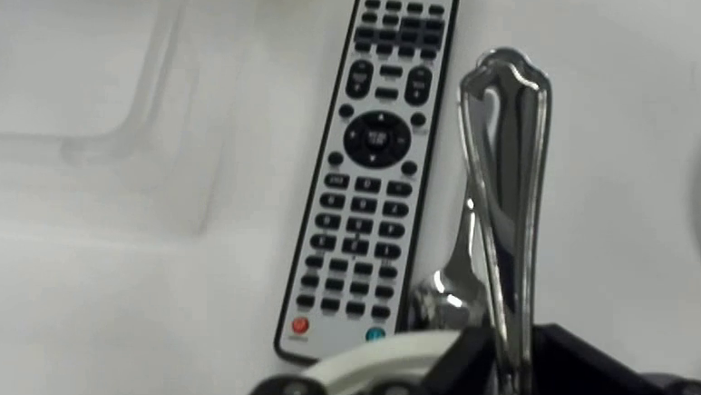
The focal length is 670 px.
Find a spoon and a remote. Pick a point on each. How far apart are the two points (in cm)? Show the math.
Spoon: at (448, 298), depth ≈ 26.8 cm
Remote: at (371, 168), depth ≈ 28.9 cm
Gap in the image plane ≈ 6.4 cm
Depth gap = 28.9 − 26.8 = 2.1 cm
Straight-line distance = √(gap in the image plane² + depth gap²) = √(6.4² + 2.1²) = 6.7 cm
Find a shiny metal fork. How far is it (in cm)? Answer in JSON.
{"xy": [509, 139], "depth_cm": 15.3}
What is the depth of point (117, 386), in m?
0.28
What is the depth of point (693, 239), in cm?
29.5
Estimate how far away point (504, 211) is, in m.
0.16
